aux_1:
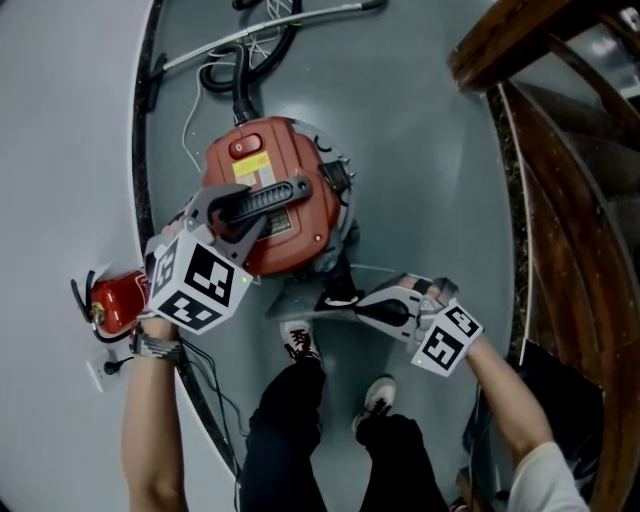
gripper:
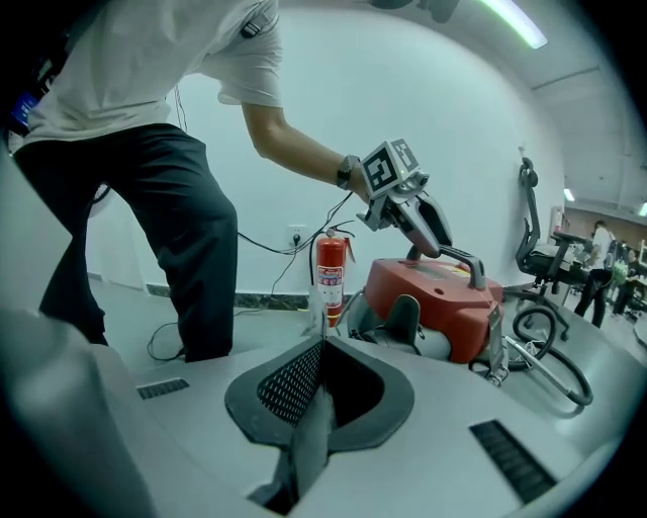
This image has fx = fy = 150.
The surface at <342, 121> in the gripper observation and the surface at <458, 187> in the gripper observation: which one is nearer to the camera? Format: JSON {"answer": "surface at <342, 121> in the gripper observation"}
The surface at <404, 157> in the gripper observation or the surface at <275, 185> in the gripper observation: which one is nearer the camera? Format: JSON {"answer": "surface at <404, 157> in the gripper observation"}
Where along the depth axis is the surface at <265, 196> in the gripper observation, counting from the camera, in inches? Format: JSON {"answer_in": 26.0}
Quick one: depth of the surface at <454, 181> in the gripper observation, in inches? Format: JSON {"answer_in": 25.1}
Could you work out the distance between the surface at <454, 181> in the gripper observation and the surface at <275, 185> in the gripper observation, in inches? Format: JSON {"answer_in": 37.5}
